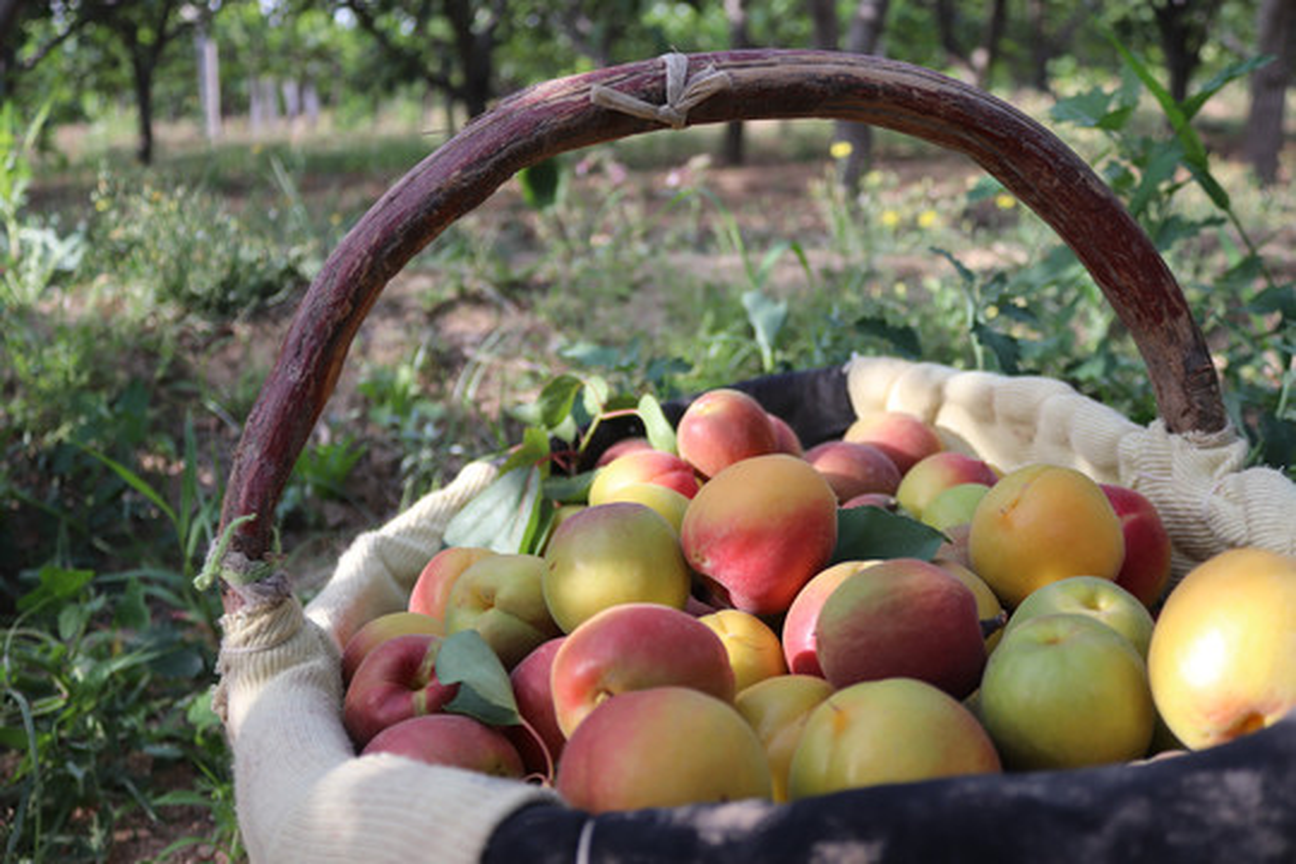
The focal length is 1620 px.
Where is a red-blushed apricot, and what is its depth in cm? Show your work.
Pixel: (663, 754)
Opposite edges: (562, 759), (764, 750)
Size in the image = √((764 - 562)² + (759 - 750)²) = 202 px
Real size ≈ 5.2 cm
Distance = focal length · real size / size in the image = 1620 · 5.2 / 202 = 41.7 cm
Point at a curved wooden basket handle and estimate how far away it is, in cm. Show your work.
Pixel: (740, 102)
Opposite edges: (315, 282), (1100, 181)
Size in the image = √((1100 - 315)² + (282 - 181)²) = 791 px
Real size ≈ 24.7 cm
Distance = focal length · real size / size in the image = 1620 · 24.7 / 791 = 50.6 cm
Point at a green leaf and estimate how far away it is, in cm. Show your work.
Pixel: (1179, 130)
Opposite edges: (1114, 39), (1227, 210)
Size in the image = √((1227 - 1114)² + (210 - 39)²) = 205 px
Real size ≈ 8.5 cm
Distance = focal length · real size / size in the image = 1620 · 8.5 / 205 = 67.2 cm
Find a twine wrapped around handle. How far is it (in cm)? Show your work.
Pixel: (675, 92)
Opposite edges: (591, 102), (730, 80)
Size in the image = √((730 - 591)² + (102 - 80)²) = 141 px
Real size ≈ 4.3 cm
Distance = focal length · real size / size in the image = 1620 · 4.3 / 141 = 49.4 cm
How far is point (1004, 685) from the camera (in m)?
0.452
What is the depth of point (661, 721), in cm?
41.7
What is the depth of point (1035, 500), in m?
0.521
